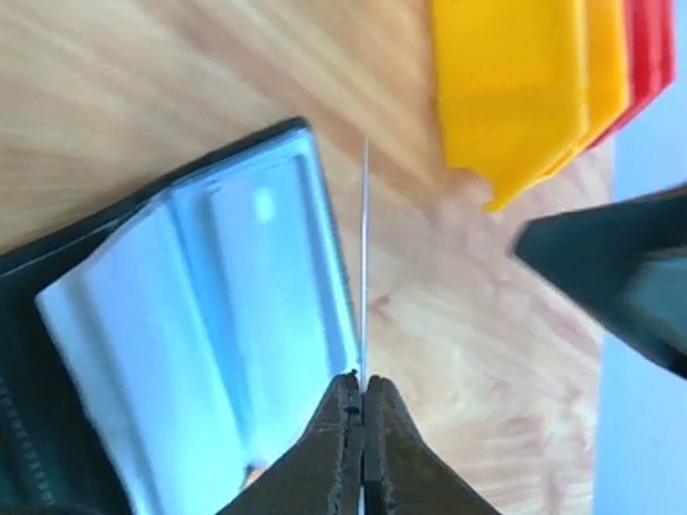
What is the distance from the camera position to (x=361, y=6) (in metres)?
0.339

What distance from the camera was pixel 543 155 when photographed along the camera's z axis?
381 mm

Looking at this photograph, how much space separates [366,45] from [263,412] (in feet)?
0.568

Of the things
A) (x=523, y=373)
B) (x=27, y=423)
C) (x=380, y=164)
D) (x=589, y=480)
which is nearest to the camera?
(x=27, y=423)

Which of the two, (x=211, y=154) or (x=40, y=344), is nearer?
(x=40, y=344)

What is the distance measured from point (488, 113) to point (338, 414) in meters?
0.303

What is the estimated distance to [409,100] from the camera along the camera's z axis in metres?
0.380

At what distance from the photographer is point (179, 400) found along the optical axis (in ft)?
0.704

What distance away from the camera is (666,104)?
87.7 cm

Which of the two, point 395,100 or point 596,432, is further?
point 596,432

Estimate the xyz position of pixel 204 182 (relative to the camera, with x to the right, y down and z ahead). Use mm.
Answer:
(-41, -22, 234)

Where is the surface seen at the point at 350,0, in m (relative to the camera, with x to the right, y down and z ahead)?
(0.003, -0.108, 0.331)

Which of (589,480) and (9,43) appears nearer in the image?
(9,43)

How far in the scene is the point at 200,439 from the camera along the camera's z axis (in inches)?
8.81

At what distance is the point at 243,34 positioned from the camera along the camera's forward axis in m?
0.266

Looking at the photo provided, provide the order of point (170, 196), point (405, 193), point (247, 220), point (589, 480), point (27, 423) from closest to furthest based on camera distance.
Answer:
1. point (27, 423)
2. point (170, 196)
3. point (247, 220)
4. point (405, 193)
5. point (589, 480)

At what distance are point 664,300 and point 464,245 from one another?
10.62 inches

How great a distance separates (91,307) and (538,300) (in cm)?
44.5

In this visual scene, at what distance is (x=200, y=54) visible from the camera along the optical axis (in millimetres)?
248

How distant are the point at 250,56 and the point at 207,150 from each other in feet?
0.137

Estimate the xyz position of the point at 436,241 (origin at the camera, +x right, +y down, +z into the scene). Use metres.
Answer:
(0.049, -0.008, 0.410)

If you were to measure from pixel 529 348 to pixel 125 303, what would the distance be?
1.355ft

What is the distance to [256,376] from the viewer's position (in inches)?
9.89
